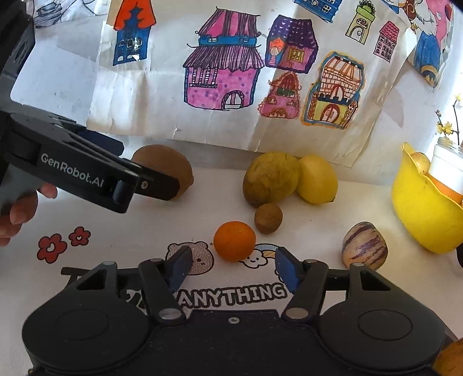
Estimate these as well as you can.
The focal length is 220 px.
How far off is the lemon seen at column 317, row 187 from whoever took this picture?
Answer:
231 mm
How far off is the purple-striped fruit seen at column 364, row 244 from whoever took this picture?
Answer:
165 mm
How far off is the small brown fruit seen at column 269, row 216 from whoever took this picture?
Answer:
194 mm
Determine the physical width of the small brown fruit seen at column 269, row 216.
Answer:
26 mm
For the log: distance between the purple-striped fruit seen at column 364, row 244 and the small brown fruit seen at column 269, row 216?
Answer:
93 mm
